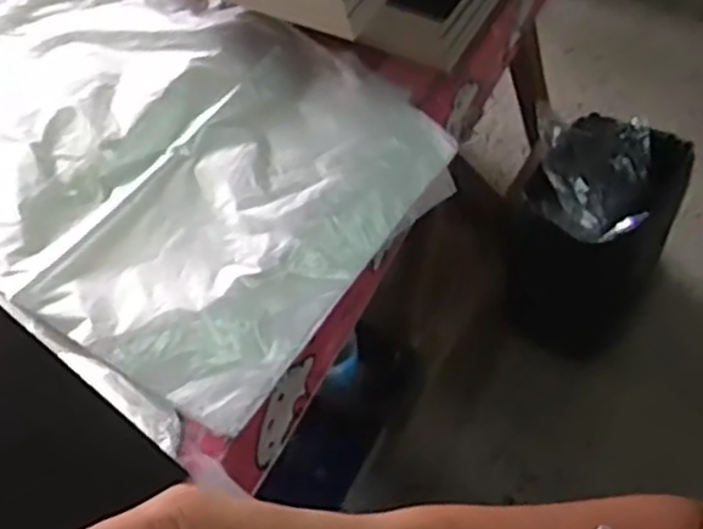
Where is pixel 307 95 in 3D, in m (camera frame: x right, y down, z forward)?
(-0.037, -0.143, 0.680)

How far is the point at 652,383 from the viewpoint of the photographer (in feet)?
4.552

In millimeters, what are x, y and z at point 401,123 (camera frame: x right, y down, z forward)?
(42, -117, 660)

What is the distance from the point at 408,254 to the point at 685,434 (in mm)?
654

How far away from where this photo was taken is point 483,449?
49.49 inches

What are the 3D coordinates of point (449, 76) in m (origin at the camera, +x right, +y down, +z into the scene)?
(0.085, -0.164, 0.692)

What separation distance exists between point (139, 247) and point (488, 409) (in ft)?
2.647

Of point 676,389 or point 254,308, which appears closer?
point 254,308

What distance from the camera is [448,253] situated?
1.227 m

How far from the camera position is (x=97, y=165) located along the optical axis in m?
0.641

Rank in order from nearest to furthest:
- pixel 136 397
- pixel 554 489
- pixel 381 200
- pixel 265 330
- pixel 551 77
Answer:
pixel 136 397 → pixel 265 330 → pixel 381 200 → pixel 554 489 → pixel 551 77

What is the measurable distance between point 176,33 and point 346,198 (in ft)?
0.800

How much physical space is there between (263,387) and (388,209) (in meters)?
0.173

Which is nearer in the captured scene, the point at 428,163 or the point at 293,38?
the point at 428,163

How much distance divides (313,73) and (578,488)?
0.878m

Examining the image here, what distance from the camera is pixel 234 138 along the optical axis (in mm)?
664

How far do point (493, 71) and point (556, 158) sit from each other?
53.4 cm

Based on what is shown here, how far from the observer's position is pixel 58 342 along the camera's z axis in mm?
550

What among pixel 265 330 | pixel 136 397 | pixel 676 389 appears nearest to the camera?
pixel 136 397

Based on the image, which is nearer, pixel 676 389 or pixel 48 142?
pixel 48 142

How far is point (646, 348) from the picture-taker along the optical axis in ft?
4.454

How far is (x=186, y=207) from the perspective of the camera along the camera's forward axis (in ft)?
2.045

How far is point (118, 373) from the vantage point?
0.518m
